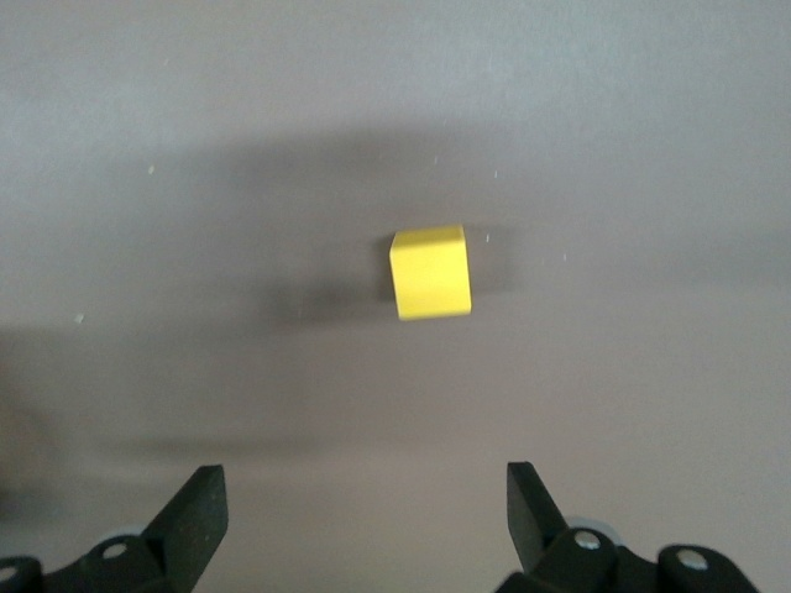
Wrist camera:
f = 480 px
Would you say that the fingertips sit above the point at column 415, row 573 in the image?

yes

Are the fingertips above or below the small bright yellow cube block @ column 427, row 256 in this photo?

below

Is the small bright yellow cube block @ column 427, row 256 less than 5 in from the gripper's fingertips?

no

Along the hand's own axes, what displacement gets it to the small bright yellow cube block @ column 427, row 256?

right by 1.2 in; up by 2.7 in; forward by 6.5 in

